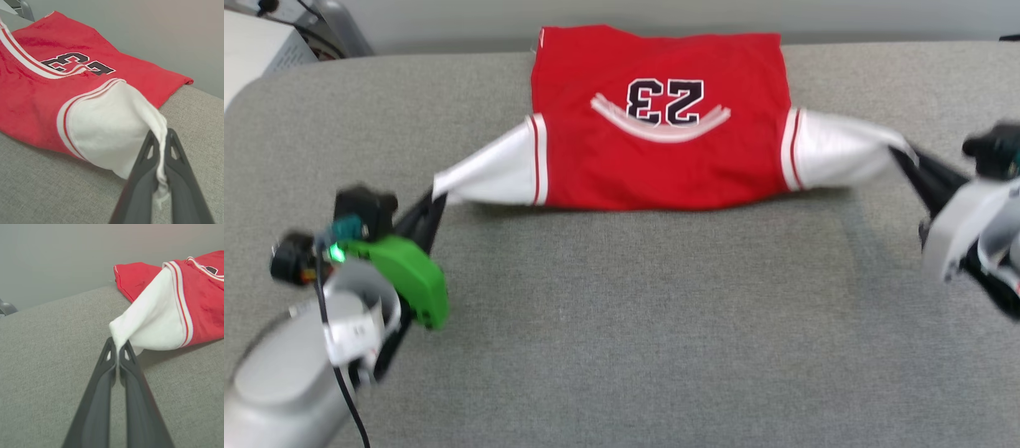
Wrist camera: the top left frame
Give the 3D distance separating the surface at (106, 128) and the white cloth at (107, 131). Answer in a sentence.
From the surface at (106, 128) to the white cloth at (107, 131) it is 2 millimetres.

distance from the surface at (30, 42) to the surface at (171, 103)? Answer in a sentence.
In the real scene, the surface at (30, 42) and the surface at (171, 103) are separated by 272 millimetres, point to point.

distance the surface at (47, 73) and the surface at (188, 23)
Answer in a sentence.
distance from the surface at (47, 73) to the surface at (188, 23) is roughly 326 millimetres

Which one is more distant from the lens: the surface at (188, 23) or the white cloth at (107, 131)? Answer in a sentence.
As for the surface at (188, 23) and the white cloth at (107, 131), the farther away is the surface at (188, 23).

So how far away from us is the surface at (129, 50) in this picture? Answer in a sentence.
Judging by eye, the surface at (129, 50) is 591 millimetres from the camera.

